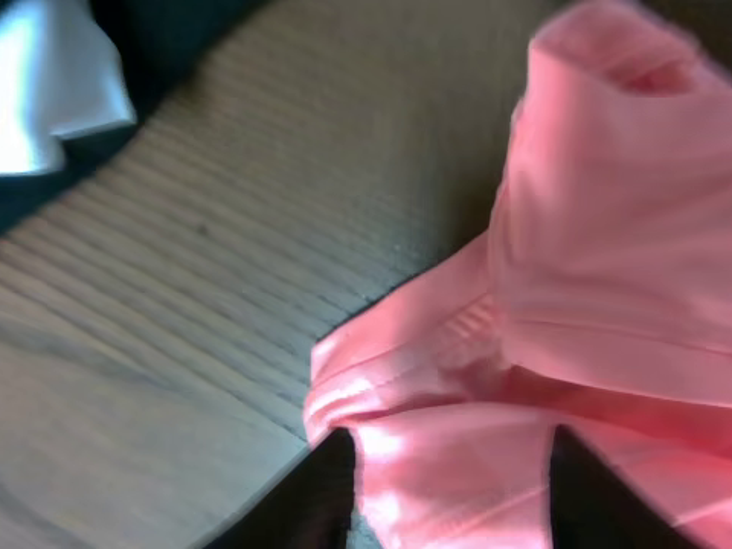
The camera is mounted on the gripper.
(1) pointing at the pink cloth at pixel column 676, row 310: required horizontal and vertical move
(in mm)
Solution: 63 mm right and 6 mm up in the tool frame.
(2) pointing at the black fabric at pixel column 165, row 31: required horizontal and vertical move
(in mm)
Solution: 70 mm left and 73 mm up in the tool frame.
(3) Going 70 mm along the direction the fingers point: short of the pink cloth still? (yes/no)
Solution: no
